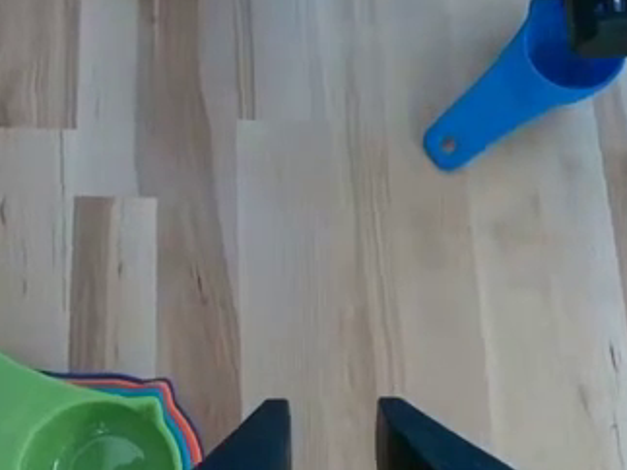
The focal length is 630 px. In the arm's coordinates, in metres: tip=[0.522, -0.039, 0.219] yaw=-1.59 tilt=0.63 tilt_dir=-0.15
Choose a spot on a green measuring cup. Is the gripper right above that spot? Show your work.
Green measuring cup: pixel (76, 451)
Spot straight below the gripper: (258, 464)
Gap right in the picture: about -0.080 m
Gap up in the picture: about 0.002 m
Picture right, in the arm's axes = (cos(yaw), sin(yaw)) = (cos(-1.59), sin(-1.59)) = (-0.019, -1.000)
Picture up, in the arm's axes = (-sin(yaw), cos(yaw)) = (1.000, -0.019)
Move = gap right * picture right + gap up * picture up = -0.080 * (-0.019, -1.000) + 0.002 * (1.000, -0.019) = (0.004, 0.080) m
Target = tip + move = (0.522, -0.039) + (0.004, 0.080) = (0.526, 0.041) m
Distance to move = sqrt(0.004^2 + 0.080^2) = 0.080 m
Lined up (within 0.02 m)? 0.080 >= 0.02, so no
